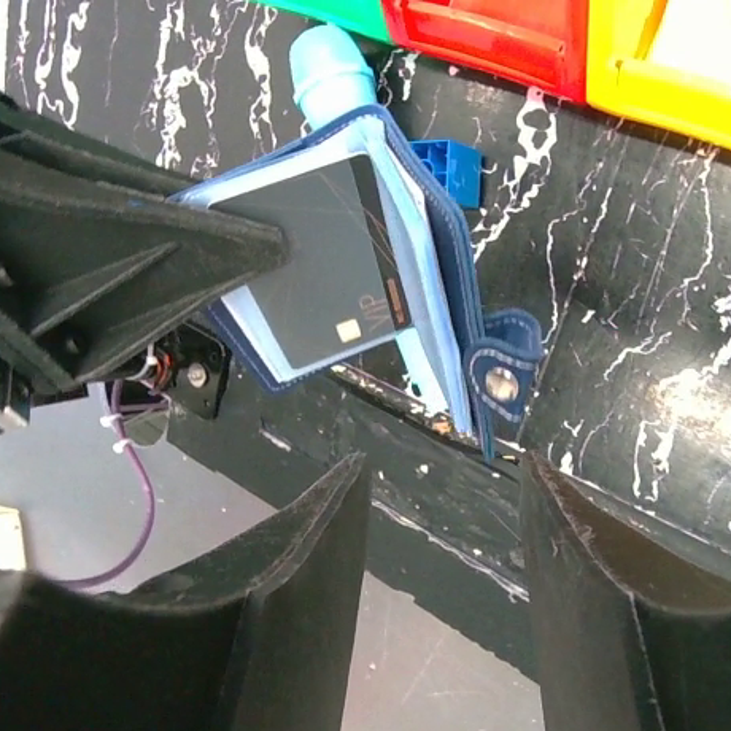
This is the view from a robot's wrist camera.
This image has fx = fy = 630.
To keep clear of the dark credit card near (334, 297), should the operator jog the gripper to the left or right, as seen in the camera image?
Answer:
right
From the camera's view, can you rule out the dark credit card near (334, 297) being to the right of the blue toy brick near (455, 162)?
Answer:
yes
